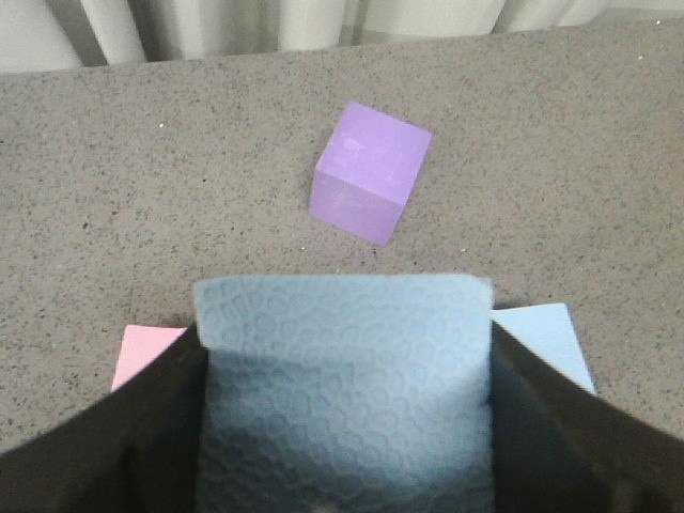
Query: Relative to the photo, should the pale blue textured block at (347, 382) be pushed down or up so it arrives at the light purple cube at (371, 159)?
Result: up
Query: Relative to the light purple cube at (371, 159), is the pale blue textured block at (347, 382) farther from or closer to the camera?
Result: closer
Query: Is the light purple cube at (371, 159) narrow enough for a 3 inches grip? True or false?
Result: True.
